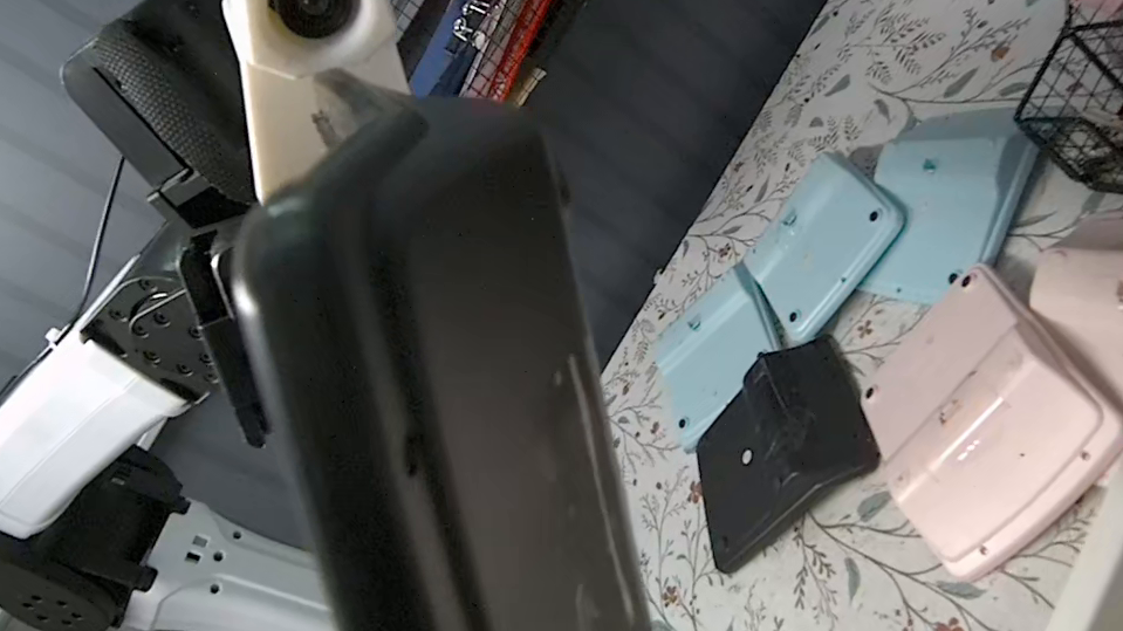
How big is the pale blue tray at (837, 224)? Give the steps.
Real span ≈ 12.0 cm
Opposite edges: (771, 307), (870, 181)
Span in the image = √((870 − 771)² + (307 − 181)²) = 160 px
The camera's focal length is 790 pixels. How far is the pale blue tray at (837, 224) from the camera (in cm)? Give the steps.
Depth = focal length × real span ÷ span in the image = 790 × 12.0 ÷ 160 = 59.2 cm
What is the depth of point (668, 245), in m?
0.90
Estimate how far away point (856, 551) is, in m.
0.49
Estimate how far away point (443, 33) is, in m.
0.65
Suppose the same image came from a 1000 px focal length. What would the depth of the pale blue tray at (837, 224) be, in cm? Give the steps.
Depth = focal length × real span ÷ span in the image = 1000 × 12.0 ÷ 160 = 75.0 cm
